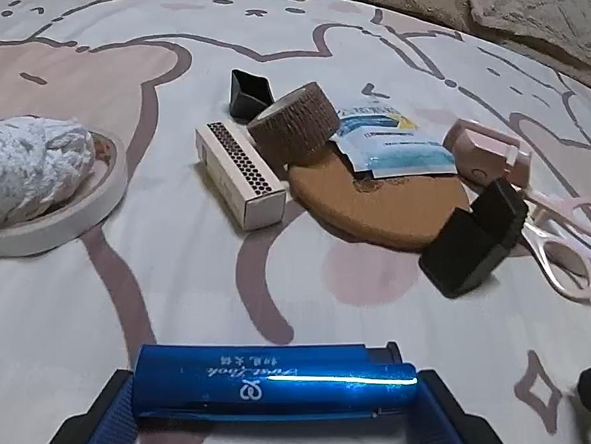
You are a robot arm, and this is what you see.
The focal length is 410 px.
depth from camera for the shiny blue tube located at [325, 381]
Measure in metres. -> Approximately 0.106 metres.
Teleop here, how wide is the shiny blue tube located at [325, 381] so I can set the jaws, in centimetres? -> Just about 2.1 centimetres.
